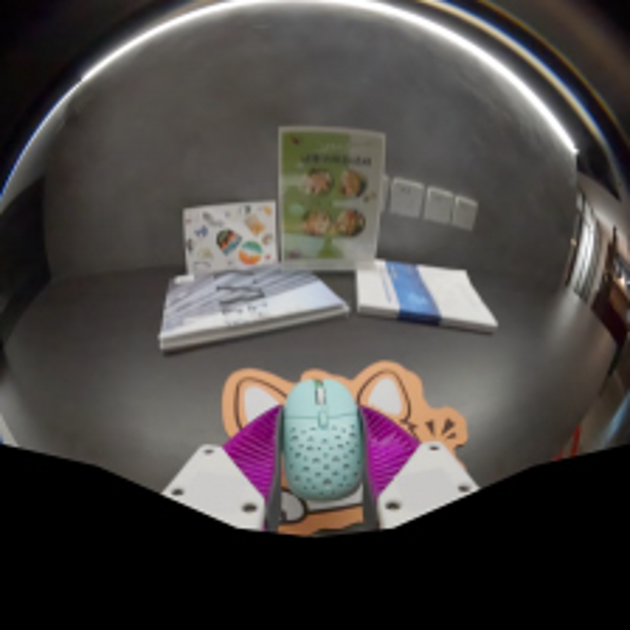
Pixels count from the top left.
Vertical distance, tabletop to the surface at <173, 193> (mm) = 189
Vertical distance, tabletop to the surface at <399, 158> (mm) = 290
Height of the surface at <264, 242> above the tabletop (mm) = 59
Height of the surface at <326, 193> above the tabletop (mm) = 182
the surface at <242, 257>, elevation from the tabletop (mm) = 32
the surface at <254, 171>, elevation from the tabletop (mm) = 224
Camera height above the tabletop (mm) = 228
